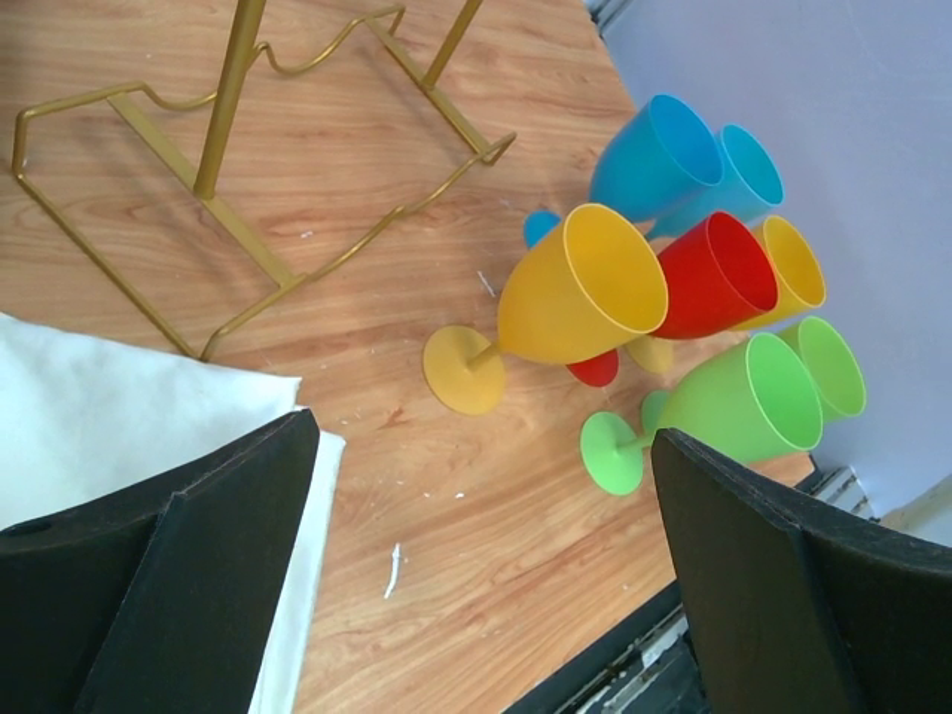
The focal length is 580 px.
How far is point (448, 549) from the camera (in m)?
0.39
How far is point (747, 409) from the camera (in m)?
0.37
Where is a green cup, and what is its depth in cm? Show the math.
Pixel: (830, 363)
Endpoints: (803, 321), (853, 415)
Size in the image = sqrt((853 - 803)^2 + (415 - 321)^2) = 106 px
True size ≈ 8.1 cm
Distance = focal length * true size / size in the image = 580 * 8.1 / 106 = 44.3 cm
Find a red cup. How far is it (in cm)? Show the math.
Pixel: (719, 271)
Endpoints: (684, 236), (725, 329)
Size in the image = sqrt((725 - 684)^2 + (329 - 236)^2) = 102 px
True size ≈ 7.6 cm
Distance = focal length * true size / size in the image = 580 * 7.6 / 102 = 43.2 cm
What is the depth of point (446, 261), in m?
0.49
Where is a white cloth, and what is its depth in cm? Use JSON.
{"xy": [100, 415], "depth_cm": 29.6}
